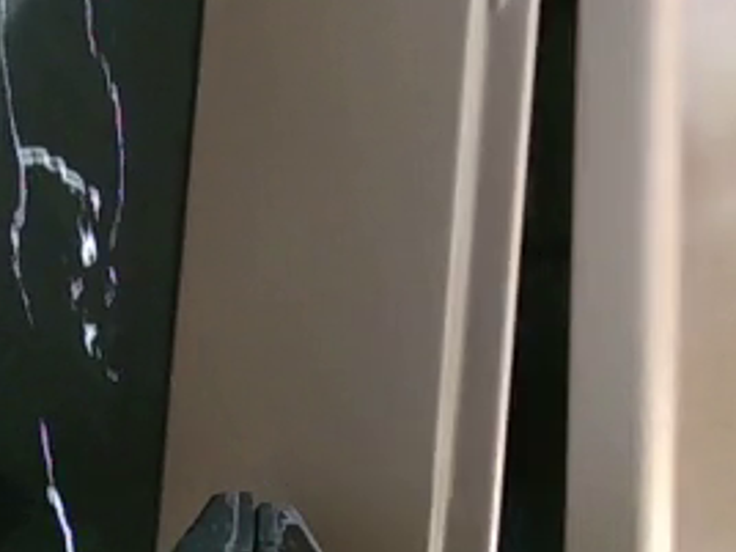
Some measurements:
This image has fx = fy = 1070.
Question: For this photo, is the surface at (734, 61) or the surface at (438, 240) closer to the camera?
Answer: the surface at (438, 240)

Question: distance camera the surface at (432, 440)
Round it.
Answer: ~14 centimetres

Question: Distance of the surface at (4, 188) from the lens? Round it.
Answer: ~15 centimetres

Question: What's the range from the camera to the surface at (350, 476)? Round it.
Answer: ~14 centimetres

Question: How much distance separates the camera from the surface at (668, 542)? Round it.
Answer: ~14 centimetres

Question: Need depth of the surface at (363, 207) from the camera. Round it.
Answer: ~15 centimetres

